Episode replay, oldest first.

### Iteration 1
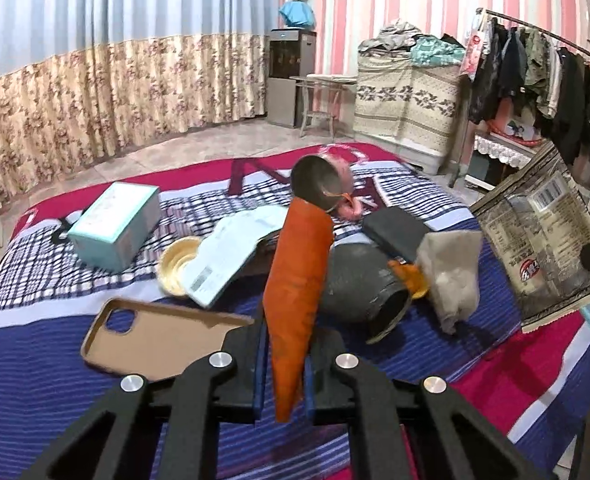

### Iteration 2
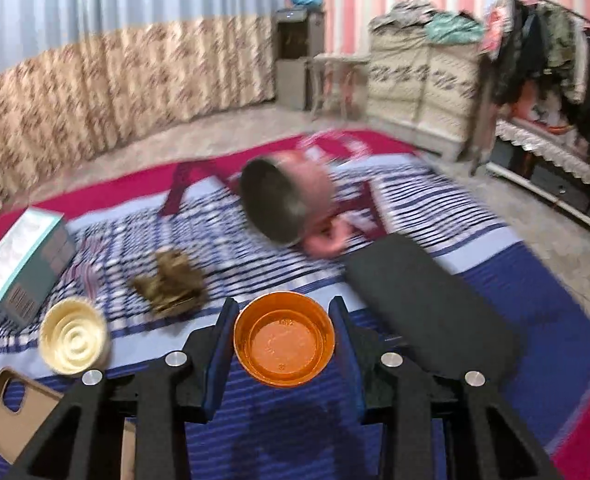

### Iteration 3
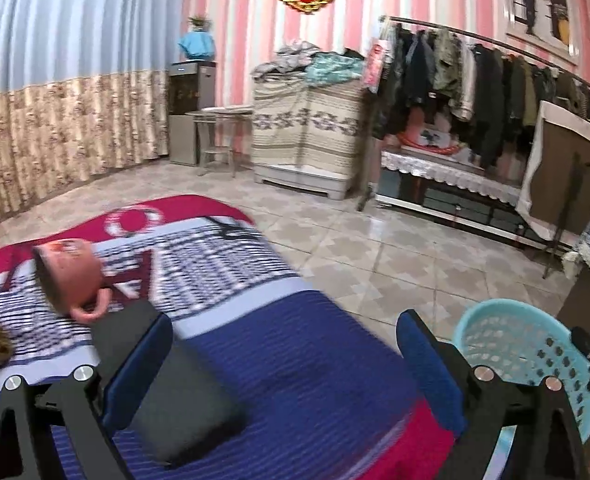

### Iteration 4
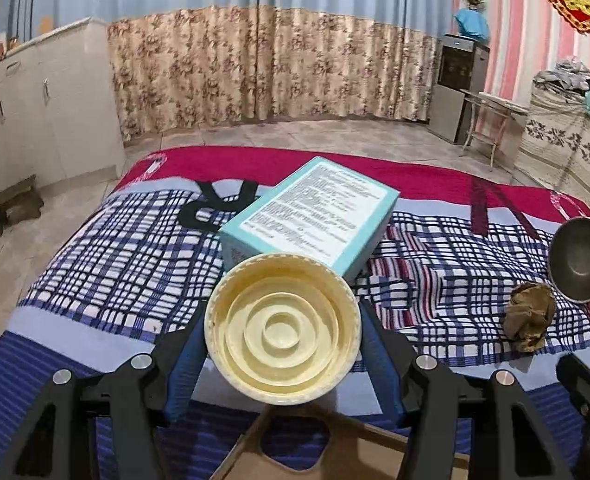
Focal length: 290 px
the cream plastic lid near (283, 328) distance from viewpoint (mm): 99
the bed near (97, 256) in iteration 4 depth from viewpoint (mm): 187
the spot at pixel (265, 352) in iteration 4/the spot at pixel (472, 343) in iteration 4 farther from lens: spot at pixel (472, 343) in iteration 4
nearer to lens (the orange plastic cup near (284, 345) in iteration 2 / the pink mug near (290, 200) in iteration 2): orange plastic cup
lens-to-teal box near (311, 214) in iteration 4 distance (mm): 173
